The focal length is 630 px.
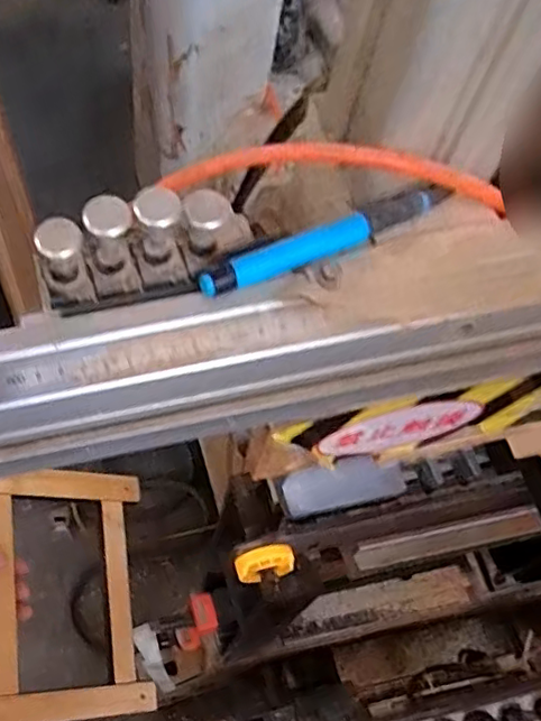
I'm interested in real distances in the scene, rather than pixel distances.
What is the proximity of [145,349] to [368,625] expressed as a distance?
2.742ft

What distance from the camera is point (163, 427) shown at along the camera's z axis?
328 mm

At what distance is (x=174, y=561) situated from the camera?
149.3 centimetres

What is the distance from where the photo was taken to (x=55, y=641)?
1.337 meters

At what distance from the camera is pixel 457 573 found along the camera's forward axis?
984 mm

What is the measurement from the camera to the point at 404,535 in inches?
26.09

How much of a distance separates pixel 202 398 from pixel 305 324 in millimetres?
59

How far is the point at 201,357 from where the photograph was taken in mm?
293

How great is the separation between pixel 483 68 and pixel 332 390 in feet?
0.464

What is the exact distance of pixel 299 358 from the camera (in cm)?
31.5

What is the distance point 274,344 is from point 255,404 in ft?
0.151

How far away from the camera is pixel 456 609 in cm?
100.7

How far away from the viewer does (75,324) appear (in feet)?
0.920

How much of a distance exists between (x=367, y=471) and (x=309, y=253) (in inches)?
11.04

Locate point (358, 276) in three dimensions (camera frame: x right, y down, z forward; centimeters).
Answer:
(3.5, -3.0, 31.3)

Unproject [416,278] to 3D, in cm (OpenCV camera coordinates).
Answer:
(6.1, -2.9, 32.1)

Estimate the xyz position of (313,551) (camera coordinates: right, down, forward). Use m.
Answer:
(0.036, 0.168, 0.536)

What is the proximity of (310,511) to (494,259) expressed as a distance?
262 mm
